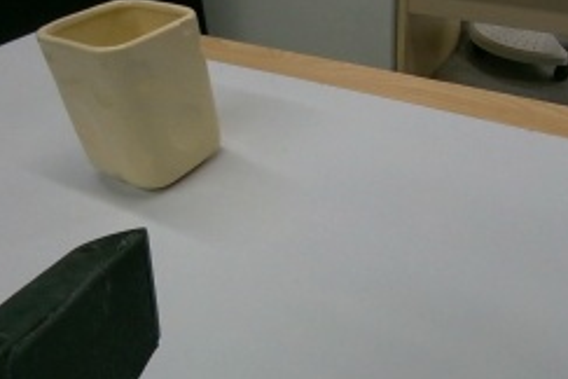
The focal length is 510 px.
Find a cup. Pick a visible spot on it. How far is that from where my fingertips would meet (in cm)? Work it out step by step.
Where the fingertips would meet: at (385, 244), depth ≈ 11.2 cm
Cup: at (129, 61), depth ≈ 30.2 cm
Forward = object depth − fingertip depth = 30.2 − 11.2 = 19.0 cm
Right of the fingertips ≈ -13.7 cm
Down from the fingertips ≈ -9.8 cm
Straight-line distance = √(forward² + right² + down²) = √(19.0² + (-13.7)² + (-9.8)²) = 25.4 cm
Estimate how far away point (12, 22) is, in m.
1.105
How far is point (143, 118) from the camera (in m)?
0.325
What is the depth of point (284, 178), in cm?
37.5
